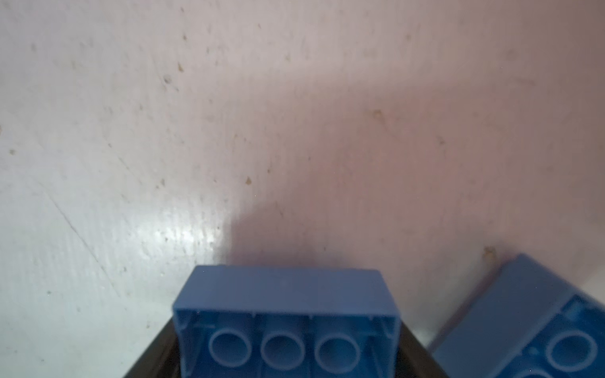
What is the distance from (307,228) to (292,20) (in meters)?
0.07

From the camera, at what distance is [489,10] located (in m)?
0.08

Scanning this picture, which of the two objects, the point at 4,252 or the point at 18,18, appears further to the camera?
the point at 4,252

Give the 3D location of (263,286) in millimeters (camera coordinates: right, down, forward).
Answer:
(-12, 28, 84)

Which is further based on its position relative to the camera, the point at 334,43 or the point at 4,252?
the point at 4,252

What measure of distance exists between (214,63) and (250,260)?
0.234 feet

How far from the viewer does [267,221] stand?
104 millimetres

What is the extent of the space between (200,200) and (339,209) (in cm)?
5.3

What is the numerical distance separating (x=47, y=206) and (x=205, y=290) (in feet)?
0.26

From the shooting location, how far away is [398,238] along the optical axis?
0.343 ft

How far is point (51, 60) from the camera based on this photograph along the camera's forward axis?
3.35 inches

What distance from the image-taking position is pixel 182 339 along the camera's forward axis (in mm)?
73

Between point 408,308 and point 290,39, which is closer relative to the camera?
point 290,39

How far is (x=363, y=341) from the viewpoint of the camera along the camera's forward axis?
86 mm

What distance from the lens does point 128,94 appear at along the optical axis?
0.09 m

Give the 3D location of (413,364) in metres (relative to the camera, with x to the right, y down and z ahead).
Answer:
(0.026, 0.039, 0.069)

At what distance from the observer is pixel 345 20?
84 mm

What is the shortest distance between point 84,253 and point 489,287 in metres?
0.16

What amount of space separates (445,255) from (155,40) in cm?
12.6

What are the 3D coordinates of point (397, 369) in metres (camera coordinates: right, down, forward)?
(0.024, 0.043, 0.074)

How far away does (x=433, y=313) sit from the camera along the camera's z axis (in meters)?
0.11
